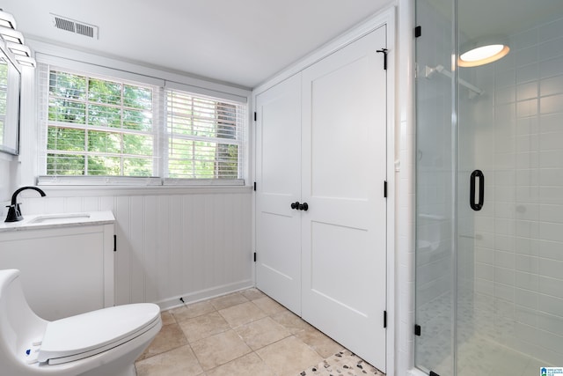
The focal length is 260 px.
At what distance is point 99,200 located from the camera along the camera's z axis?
7.07 feet

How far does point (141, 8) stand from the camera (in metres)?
1.62

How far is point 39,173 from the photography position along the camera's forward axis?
199cm

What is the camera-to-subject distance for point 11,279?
1.16 metres

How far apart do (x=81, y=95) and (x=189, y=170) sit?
1049mm

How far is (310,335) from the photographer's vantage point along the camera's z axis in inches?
81.5

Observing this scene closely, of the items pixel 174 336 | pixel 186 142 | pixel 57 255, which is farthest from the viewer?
pixel 186 142

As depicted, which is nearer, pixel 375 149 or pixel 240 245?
pixel 375 149

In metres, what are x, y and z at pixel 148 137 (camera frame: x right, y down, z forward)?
(-1.25, -0.47, 2.45)

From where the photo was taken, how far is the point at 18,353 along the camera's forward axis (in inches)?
43.5

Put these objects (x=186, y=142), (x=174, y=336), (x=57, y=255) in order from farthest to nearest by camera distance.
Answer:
(x=186, y=142) → (x=174, y=336) → (x=57, y=255)

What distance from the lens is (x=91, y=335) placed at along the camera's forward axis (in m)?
1.21

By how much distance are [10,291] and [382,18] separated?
242 cm

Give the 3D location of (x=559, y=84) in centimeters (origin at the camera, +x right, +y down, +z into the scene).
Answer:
(141, -53, 132)

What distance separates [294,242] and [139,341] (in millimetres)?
1421

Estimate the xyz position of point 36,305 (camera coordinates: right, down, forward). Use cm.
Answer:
(-136, 65, 145)

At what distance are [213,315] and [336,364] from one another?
3.83ft

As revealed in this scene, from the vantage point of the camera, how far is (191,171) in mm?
2664

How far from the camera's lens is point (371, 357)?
1716 mm

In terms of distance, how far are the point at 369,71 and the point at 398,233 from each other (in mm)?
1063

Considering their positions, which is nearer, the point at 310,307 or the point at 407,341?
the point at 407,341

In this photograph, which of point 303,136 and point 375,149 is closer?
point 375,149

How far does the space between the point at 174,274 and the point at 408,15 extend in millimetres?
2748
